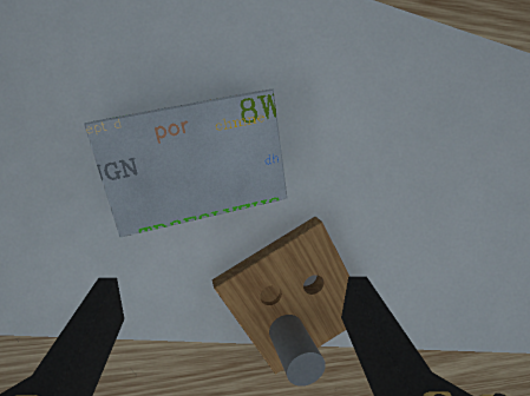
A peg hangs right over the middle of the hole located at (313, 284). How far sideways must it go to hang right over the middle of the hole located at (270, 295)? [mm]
29
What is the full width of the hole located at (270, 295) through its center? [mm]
14
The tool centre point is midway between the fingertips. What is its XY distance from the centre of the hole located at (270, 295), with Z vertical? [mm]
50
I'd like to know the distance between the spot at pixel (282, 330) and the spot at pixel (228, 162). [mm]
112
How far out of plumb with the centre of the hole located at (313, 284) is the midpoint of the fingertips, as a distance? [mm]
70
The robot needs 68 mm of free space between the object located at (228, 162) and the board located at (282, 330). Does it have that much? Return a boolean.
false
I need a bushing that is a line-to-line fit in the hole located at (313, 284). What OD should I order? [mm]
14
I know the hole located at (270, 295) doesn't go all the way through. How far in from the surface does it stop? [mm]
4
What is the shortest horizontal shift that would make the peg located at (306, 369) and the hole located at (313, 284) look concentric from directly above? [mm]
36
